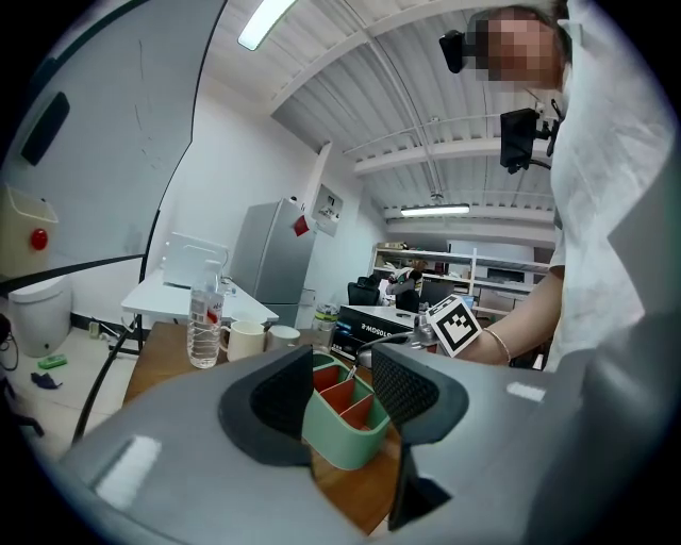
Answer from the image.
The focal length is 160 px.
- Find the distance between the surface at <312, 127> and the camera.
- Roughly 1.795 m
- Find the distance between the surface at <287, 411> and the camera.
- Roughly 0.063 m
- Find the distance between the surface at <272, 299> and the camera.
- Roughly 1.215 m
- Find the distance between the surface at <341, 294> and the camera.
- Roughly 2.614 m
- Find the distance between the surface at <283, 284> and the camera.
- Roughly 1.293 m
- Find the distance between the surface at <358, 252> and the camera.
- Roughly 2.932 m
